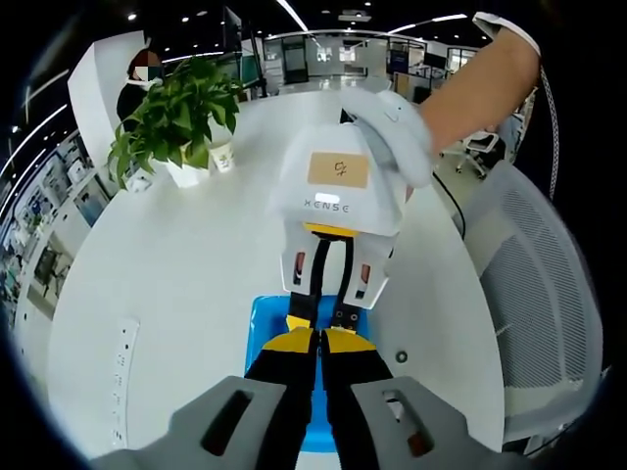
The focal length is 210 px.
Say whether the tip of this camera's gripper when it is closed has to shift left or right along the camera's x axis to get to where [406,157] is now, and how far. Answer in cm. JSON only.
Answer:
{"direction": "right", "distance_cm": 3.4}

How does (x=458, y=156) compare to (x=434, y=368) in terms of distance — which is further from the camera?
(x=458, y=156)

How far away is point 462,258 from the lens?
284 millimetres

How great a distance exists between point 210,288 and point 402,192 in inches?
11.70

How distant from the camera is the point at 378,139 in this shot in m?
0.084

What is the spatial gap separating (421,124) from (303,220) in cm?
7.0

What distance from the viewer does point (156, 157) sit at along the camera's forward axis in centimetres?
31.3

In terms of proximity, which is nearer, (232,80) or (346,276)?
(346,276)

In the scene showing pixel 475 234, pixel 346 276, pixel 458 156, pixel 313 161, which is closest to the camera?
pixel 313 161

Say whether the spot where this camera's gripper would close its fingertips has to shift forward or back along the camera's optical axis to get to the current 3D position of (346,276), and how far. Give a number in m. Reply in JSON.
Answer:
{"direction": "forward", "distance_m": 0.041}

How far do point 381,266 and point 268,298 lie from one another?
131mm

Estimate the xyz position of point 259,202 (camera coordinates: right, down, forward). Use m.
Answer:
(-0.120, -0.069, 0.410)

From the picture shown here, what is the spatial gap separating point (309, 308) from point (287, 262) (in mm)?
42

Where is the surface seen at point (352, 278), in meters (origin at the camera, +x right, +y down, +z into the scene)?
(0.026, 0.032, 0.153)

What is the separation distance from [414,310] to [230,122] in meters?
0.572

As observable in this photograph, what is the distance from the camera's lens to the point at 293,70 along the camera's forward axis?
4.240 meters

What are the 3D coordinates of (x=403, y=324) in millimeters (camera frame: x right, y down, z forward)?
(109, 114, 231)

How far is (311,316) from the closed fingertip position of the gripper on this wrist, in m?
0.047

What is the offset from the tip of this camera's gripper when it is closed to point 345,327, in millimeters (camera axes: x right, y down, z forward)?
(19, 16, 40)

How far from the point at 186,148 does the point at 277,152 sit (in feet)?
0.870

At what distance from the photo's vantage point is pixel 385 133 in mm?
78

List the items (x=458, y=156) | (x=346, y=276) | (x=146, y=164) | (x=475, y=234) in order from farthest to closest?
(x=458, y=156) → (x=146, y=164) → (x=475, y=234) → (x=346, y=276)

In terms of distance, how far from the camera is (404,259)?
29.6 cm

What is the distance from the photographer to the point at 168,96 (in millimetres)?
308

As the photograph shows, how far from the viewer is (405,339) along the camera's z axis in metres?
0.218

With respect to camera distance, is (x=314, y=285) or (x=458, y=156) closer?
(x=314, y=285)

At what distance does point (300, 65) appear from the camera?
4126mm
